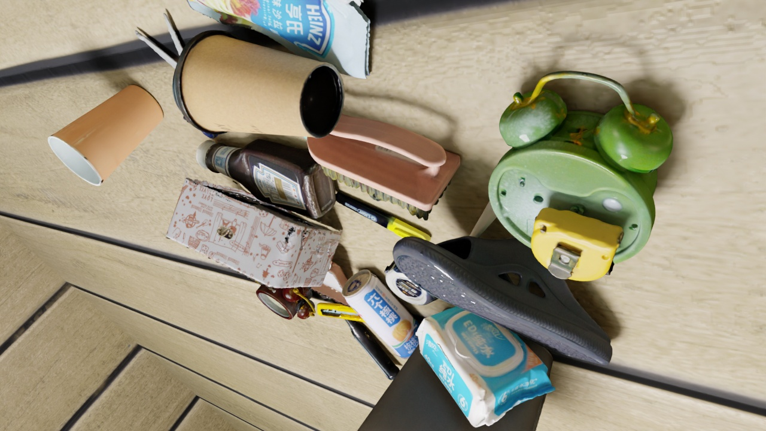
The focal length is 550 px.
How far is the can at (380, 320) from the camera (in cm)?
75.8
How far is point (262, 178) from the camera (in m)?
0.632
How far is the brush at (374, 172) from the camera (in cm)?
49.9
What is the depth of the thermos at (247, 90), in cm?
47.8
